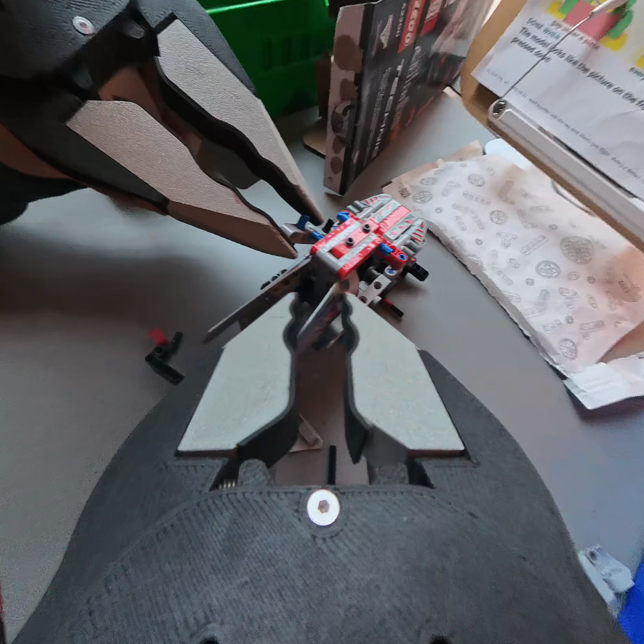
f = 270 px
Looking through the camera, the point at (254, 128) is about 0.130m away.
In this image, the depth of the point at (2, 574) is roughly 0.148m.
A straight line from the point at (584, 323) to the point at (254, 128) would be 0.302m long.
Looking through the camera, the point at (450, 406) is about 0.075m away.
Of the point at (584, 323) and the point at (96, 493), the camera is closer to the point at (96, 493).
The point at (574, 130) sits 0.232m from the camera.
The range from the camera to the point at (93, 413) is 0.185m.
